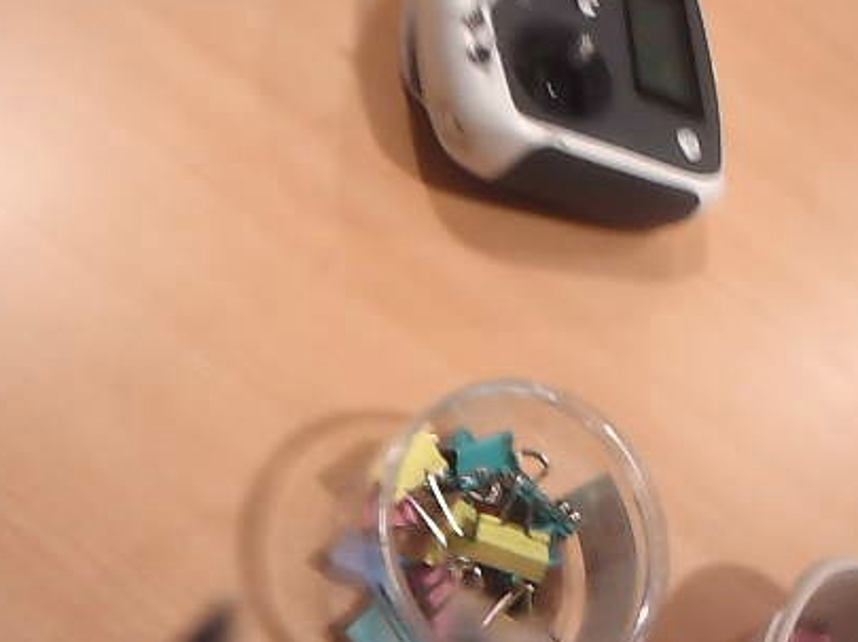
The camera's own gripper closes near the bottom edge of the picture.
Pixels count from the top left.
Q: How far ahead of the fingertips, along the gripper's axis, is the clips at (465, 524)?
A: 187 millimetres
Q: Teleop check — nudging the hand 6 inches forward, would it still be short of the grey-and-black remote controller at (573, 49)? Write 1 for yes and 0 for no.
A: 1
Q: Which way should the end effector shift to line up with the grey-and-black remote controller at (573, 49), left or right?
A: right
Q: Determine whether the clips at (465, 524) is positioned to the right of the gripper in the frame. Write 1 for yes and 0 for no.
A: 1
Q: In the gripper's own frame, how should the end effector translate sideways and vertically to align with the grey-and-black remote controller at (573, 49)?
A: right: 70 millimetres, down: 52 millimetres
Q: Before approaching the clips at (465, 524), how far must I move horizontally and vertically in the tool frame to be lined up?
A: right: 20 millimetres, down: 171 millimetres
